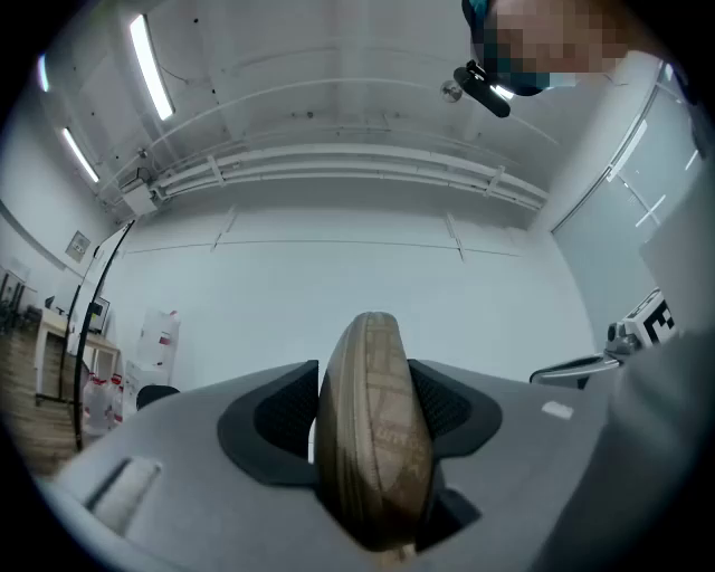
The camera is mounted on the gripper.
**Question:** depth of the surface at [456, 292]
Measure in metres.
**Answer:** About 1.257 m

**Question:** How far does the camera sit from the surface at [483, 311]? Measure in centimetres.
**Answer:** About 119.3 cm

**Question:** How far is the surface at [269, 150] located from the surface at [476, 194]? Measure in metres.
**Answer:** About 2.593 m

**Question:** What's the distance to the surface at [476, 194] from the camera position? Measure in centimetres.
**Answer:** About 196.4 cm

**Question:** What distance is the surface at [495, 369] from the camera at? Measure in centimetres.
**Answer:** About 98.5 cm

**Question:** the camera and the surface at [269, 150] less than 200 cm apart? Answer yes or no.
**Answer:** Yes

